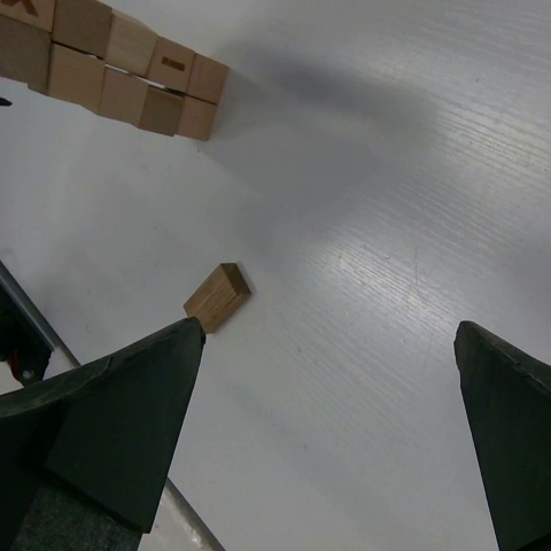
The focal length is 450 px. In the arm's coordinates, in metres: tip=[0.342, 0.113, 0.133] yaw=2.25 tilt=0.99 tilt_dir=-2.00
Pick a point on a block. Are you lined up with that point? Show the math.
Block: pixel (225, 292)
Spot straight below the gripper: (459, 302)
Gap right in the picture ≈ -0.173 m
Gap up in the picture ≈ -0.001 m
Picture right, in the arm's axes = (cos(yaw), sin(yaw)) = (cos(2.25), sin(2.25)) = (-0.628, 0.778)
Picture up, in the arm's axes = (-sin(yaw), cos(yaw)) = (-0.778, -0.628)
Move = gap right × picture right + gap up × picture up = -0.173 × (-0.628, 0.778) + (-0.001) × (-0.778, -0.628) = (0.109, -0.134) m
New position = tip + move = (0.342, 0.113) + (0.109, -0.134) = (0.451, -0.021) m
Distance to move = √(0.109² + (-0.134)²) = 0.173 m
Lined up (within 0.02 m)? 0.173 ≥ 0.02, so no
